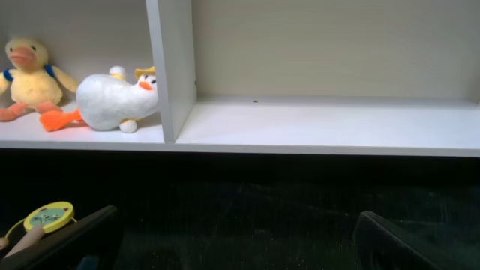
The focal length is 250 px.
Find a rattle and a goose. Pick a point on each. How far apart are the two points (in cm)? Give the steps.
Rattle: pixel (46, 217), depth ≈ 29.7 cm
Goose: pixel (112, 101), depth ≈ 31.7 cm
Offset in the image plane ≈ 16.1 cm
Depth offset = 31.7 − 29.7 = 2.0 cm
Distance = √(offset in the image plane² + depth offset²) = √(16.1² + 2.0²) = 16.2 cm
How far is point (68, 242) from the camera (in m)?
0.069
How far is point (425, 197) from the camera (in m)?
0.360
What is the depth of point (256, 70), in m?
0.453
